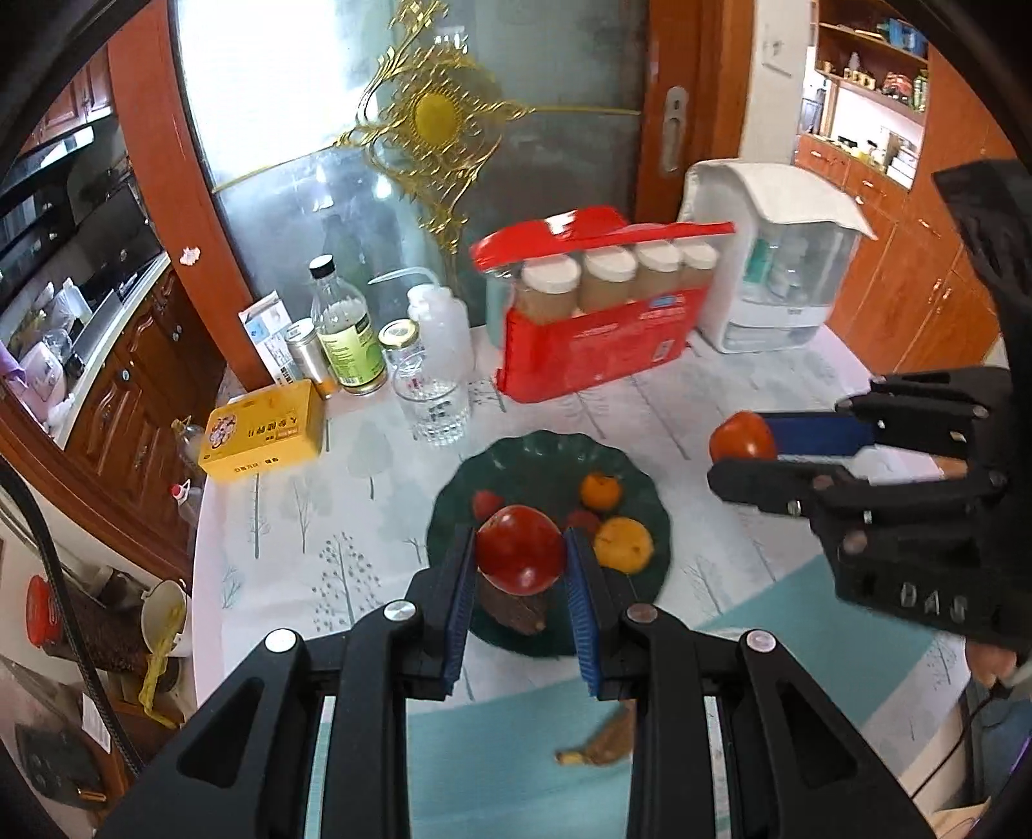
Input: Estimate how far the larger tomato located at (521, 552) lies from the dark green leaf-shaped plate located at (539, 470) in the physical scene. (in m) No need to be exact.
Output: 0.33
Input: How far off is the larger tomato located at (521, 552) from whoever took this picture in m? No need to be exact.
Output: 0.11
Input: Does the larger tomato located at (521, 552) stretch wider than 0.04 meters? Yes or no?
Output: No.
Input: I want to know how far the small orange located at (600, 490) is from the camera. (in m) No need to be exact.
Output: 0.39
